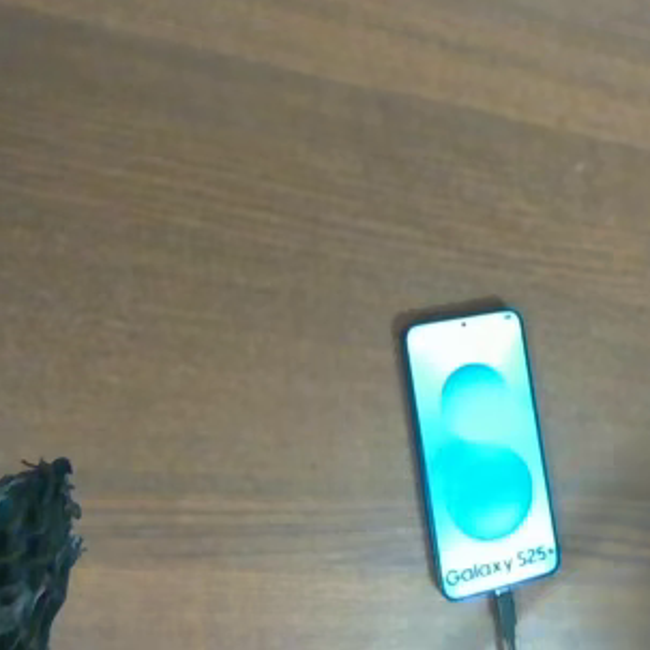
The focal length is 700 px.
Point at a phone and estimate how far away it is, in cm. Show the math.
Location: (485, 483)
Edges: (458, 316), (502, 587)
Apparent size = sqrt((502 - 458)^2 + (587 - 316)^2) = 275 px
Actual size: about 15.8 cm
Distance = focal length * actual size / apparent size = 700 * 15.8 / 275 = 40.2 cm
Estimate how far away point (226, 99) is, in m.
0.39
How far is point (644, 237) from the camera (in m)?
0.47
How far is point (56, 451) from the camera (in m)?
0.35
